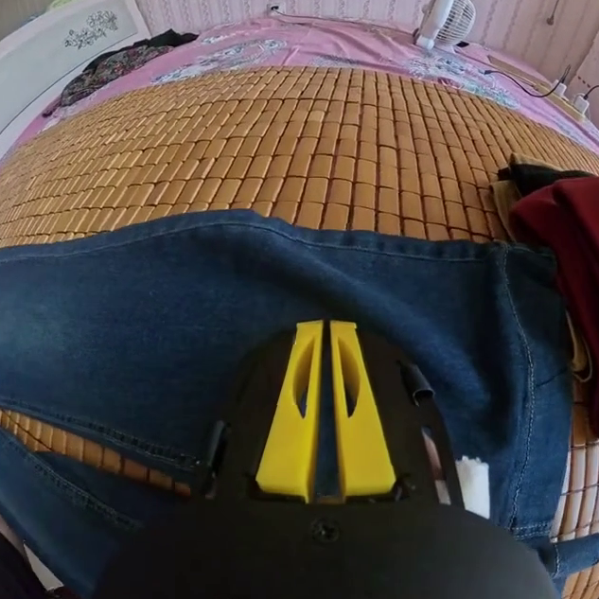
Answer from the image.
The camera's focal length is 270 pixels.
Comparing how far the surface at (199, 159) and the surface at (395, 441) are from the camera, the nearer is the surface at (395, 441).
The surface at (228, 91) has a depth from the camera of 41.9cm.
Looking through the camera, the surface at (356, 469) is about 5.7cm away.
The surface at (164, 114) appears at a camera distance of 41.1cm.
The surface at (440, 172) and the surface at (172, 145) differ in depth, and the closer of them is the surface at (440, 172).
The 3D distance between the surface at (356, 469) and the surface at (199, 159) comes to 38.4cm.
